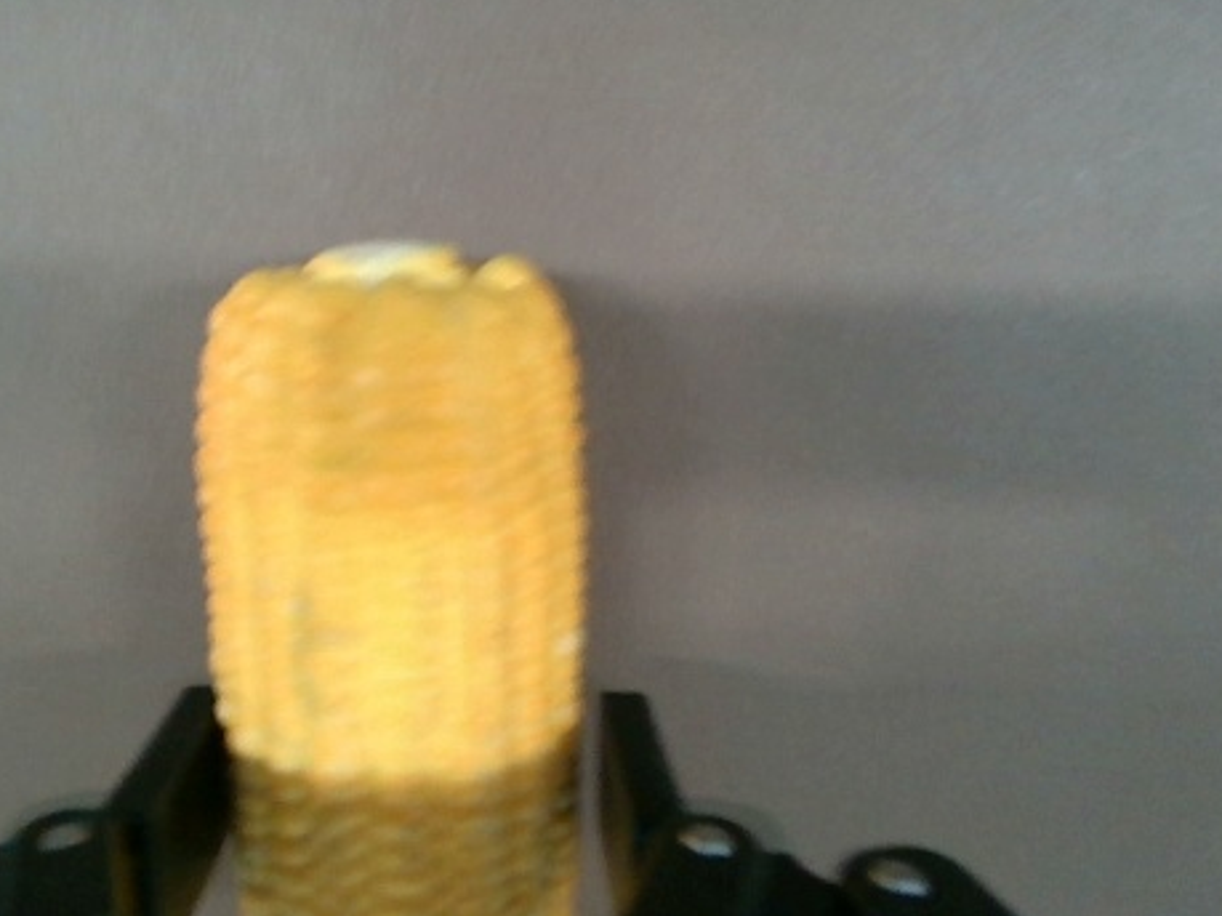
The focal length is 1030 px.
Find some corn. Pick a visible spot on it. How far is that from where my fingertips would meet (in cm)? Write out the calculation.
Where the fingertips would meet: at (423, 744), depth ≈ 16.4 cm
Corn: at (387, 469), depth ≈ 12.0 cm
Forward = object depth − fingertip depth = 12.0 − 16.4 = -4.4 cm
Right of the fingertips ≈ -0.1 cm
Down from the fingertips ≈ -4.8 cm
Straight-line distance = √(forward² + right² + down²) = √((-4.4)² + (-0.1)² + (-4.8)²) = 6.5 cm
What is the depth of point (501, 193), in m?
0.158
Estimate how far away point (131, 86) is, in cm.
15.7
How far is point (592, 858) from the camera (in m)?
0.174
